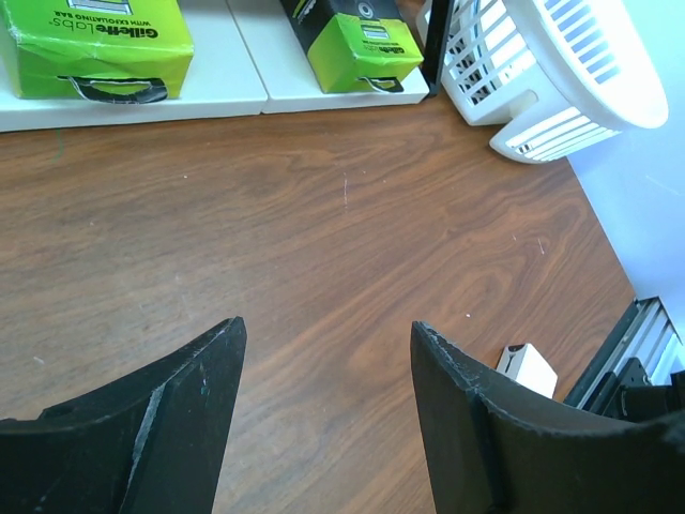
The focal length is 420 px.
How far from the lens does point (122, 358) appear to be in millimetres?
267

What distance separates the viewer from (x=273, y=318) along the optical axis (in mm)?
334

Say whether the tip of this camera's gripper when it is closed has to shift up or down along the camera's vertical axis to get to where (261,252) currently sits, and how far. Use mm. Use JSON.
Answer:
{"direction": "up", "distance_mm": 31}

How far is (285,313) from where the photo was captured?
34.1 cm

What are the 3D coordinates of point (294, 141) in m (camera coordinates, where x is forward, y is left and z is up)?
(0.401, 0.052, 0.114)

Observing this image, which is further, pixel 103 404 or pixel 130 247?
pixel 130 247

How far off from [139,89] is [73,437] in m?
0.27

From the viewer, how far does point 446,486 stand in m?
0.10

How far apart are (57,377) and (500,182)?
0.55m

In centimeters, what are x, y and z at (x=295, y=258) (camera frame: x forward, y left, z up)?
(36.2, 4.6, 0.2)

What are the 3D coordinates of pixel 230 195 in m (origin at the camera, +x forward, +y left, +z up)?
(0.345, 0.098, 0.054)

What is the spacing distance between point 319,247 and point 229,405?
25.7 centimetres

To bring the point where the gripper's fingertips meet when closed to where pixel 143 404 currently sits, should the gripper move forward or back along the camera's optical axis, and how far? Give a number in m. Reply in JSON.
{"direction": "back", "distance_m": 0.071}

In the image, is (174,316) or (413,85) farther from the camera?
(413,85)

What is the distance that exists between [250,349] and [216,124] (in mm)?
193

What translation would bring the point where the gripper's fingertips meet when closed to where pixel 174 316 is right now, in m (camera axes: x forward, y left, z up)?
(0.144, 0.115, -0.015)

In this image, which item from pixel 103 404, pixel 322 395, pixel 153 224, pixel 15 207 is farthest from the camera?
pixel 322 395

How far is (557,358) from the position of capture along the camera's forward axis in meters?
0.54

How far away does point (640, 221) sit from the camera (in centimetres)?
74.7

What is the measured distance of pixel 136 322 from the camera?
277mm

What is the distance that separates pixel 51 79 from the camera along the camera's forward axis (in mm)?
244

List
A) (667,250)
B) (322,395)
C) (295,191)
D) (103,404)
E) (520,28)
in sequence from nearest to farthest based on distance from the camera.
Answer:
1. (103,404)
2. (322,395)
3. (295,191)
4. (520,28)
5. (667,250)

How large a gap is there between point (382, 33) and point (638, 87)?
470 mm

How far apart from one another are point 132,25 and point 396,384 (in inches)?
13.34

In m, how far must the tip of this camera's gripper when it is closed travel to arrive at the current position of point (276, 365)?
0.19

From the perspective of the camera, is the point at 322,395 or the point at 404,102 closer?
the point at 322,395

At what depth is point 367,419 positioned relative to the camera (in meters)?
0.35
